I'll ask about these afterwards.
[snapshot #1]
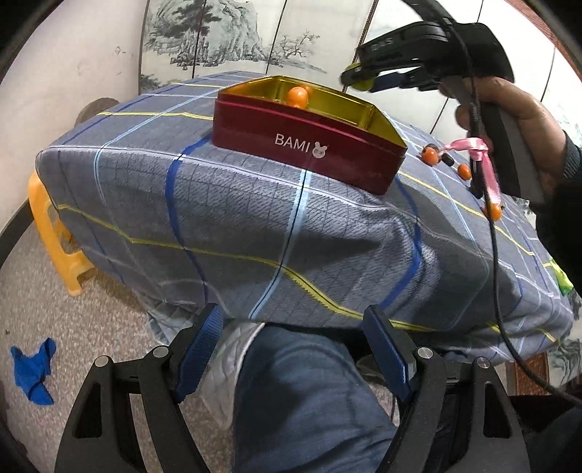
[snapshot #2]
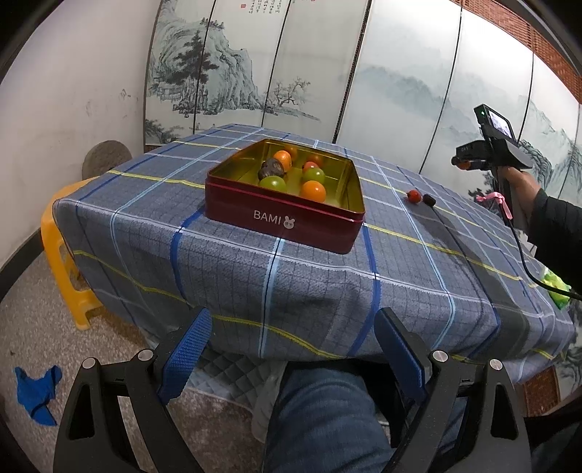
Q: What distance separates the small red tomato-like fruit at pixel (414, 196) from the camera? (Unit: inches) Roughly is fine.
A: approx. 17 in
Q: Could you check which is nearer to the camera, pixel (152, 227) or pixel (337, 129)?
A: pixel (152, 227)
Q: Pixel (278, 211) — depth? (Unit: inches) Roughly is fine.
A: approx. 9 in
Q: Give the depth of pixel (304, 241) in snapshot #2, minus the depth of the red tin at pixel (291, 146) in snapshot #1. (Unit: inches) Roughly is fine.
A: 3 in
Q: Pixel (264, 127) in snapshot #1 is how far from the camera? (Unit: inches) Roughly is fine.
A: approx. 7 in
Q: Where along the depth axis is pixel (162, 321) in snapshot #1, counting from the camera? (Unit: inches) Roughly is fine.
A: approx. 21 in
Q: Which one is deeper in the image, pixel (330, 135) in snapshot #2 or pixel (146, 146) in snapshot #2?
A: pixel (146, 146) in snapshot #2
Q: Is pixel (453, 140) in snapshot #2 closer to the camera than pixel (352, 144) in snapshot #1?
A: no
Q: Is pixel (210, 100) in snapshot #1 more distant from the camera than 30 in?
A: no
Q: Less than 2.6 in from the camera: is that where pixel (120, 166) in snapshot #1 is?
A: no
